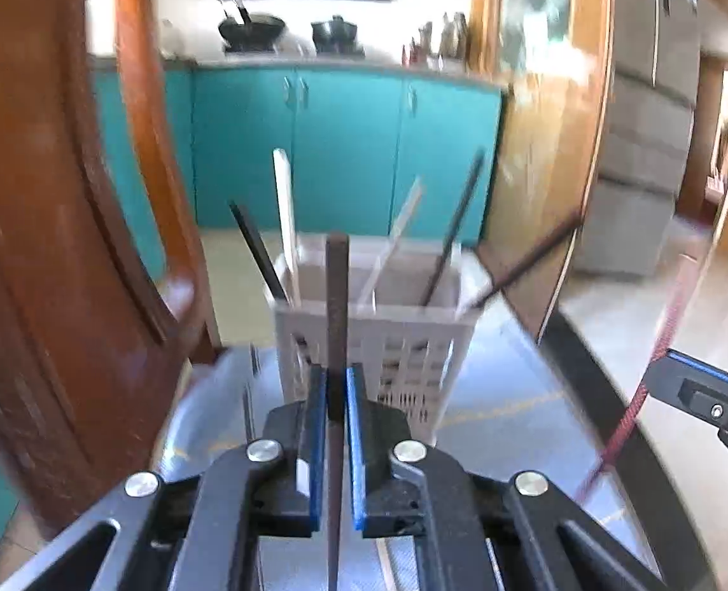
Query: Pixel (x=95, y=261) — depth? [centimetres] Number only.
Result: 19.7
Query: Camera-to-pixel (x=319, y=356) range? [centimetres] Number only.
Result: 24.8
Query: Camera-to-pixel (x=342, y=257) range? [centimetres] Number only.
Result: 11.9
